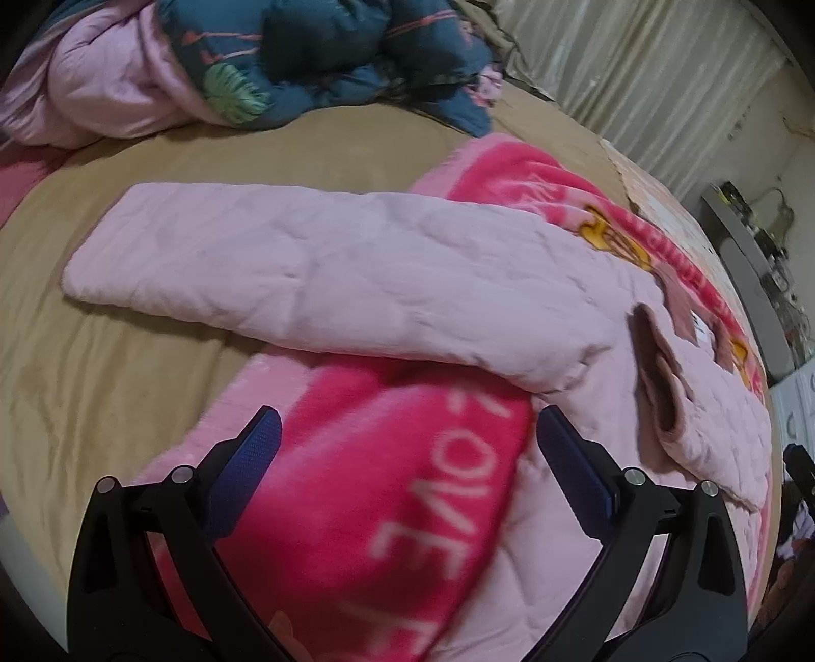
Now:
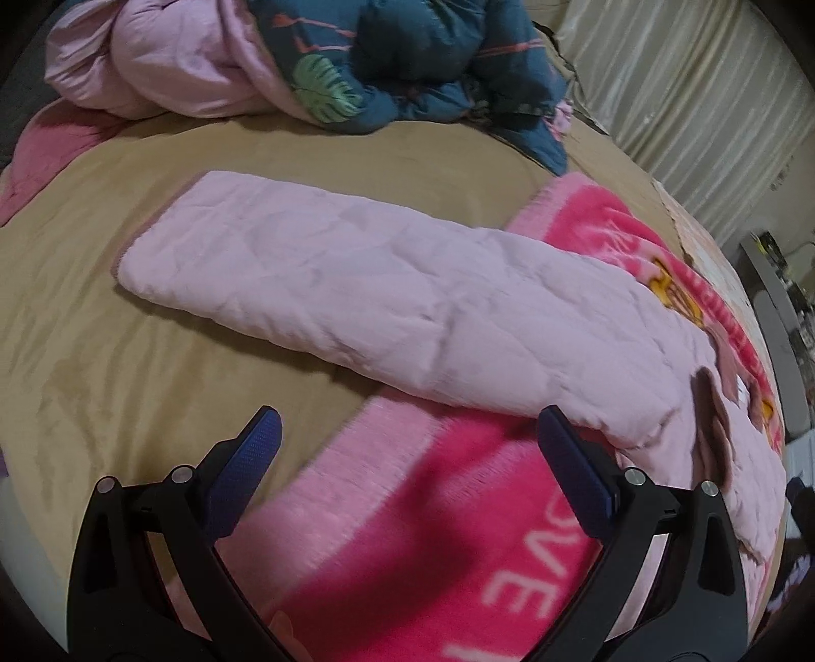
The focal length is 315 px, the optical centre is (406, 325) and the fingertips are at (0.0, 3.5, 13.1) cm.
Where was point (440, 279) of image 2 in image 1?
[309, 241]
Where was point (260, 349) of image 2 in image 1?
[169, 327]
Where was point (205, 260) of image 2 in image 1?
[123, 259]
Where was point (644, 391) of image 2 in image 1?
[546, 327]
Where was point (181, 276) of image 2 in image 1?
[105, 276]
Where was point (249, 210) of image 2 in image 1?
[160, 212]
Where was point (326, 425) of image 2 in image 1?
[217, 384]
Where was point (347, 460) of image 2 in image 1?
[229, 411]
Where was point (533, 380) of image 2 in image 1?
[388, 319]
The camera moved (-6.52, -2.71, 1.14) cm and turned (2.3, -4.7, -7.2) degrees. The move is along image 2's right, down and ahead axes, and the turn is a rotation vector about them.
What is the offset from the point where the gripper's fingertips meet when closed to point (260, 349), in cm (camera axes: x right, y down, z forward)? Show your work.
Same point in image 1: (169, 327)
Lens distortion: too large to triangulate
Depth ≈ 18.2 cm
Right of the camera ≈ -9.2 cm
Down from the camera ≈ 1.5 cm
Offset = (right, down, depth) − fingertips = (-9.2, 1.5, 18.2) − (0.0, 3.5, 13.1) = (-9.2, -2.0, 5.1) cm
Between the fingers? no
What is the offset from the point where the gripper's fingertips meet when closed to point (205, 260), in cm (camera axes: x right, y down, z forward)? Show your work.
Same point in image 1: (123, 259)
Lens distortion: too large to triangulate
Depth ≈ 17.5 cm
Right of the camera ≈ -13.4 cm
Down from the camera ≈ -4.3 cm
Offset = (right, down, depth) − fingertips = (-13.4, -4.3, 17.5) − (0.0, 3.5, 13.1) = (-13.4, -7.8, 4.4) cm
Between the fingers? no
